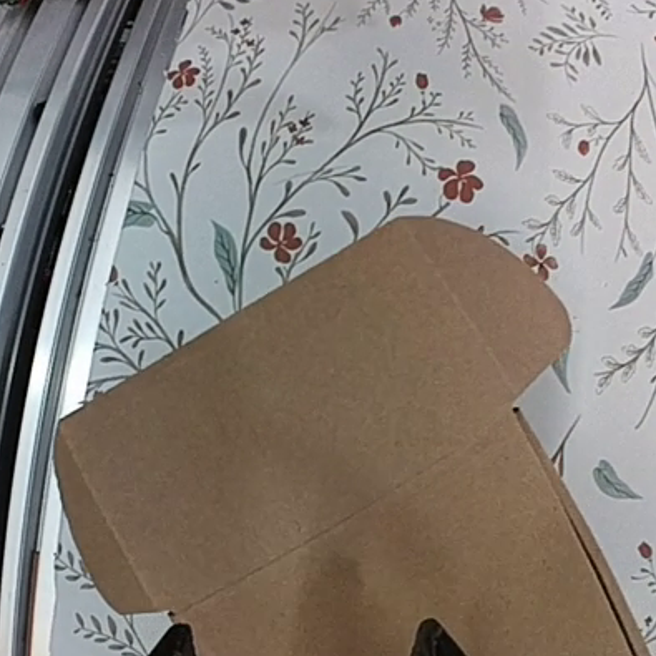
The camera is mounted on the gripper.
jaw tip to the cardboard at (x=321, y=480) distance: 5 cm.
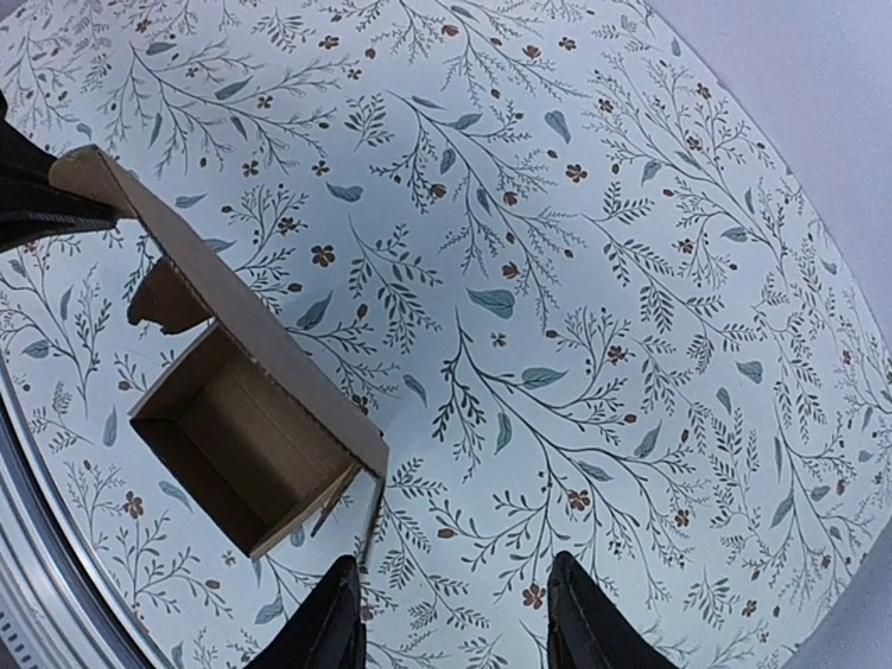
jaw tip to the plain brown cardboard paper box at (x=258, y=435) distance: 23 cm.
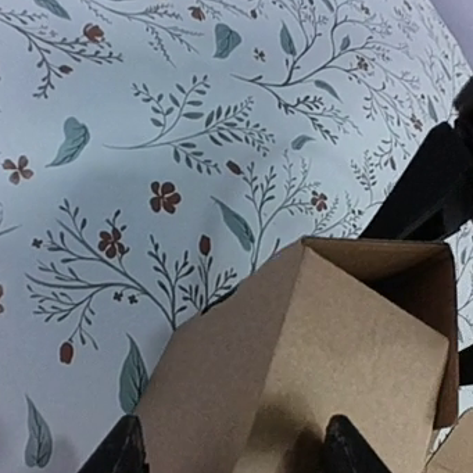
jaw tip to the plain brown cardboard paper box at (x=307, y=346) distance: 3 cm.
